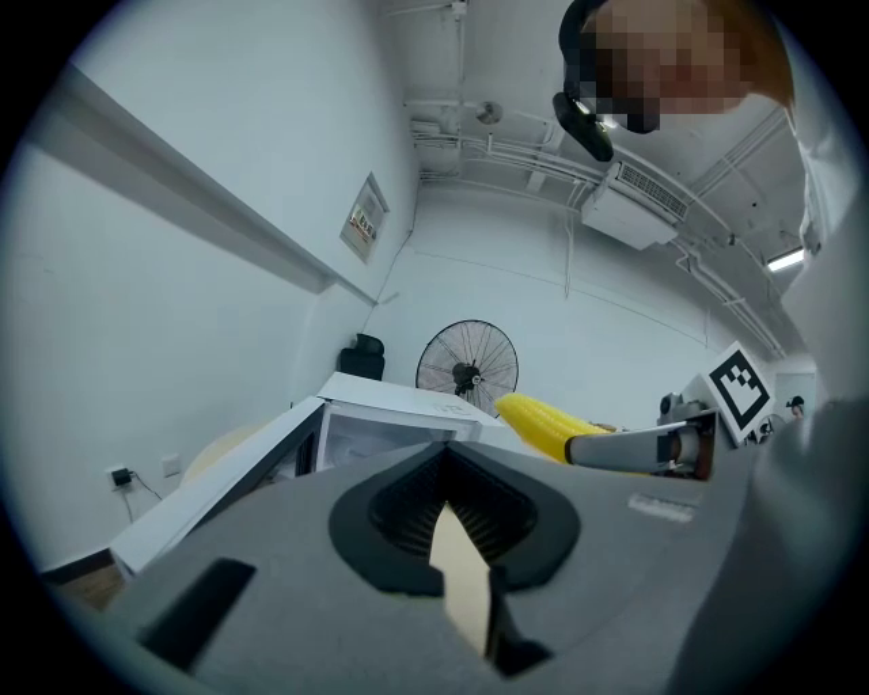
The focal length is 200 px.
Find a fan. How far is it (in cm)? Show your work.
Location: (469, 360)
Edges: (428, 345), (516, 379)
Apparent size = sqrt((516 - 428)^2 + (379 - 345)^2) = 94 px
True size ≈ 63.8 cm
Distance = focal length * true size / apparent size = 200 * 63.8 / 94 = 135.7 cm
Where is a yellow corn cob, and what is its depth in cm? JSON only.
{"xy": [547, 428], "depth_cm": 15.0}
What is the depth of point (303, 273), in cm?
106.9
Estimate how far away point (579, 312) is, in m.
1.81
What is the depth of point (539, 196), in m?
1.86
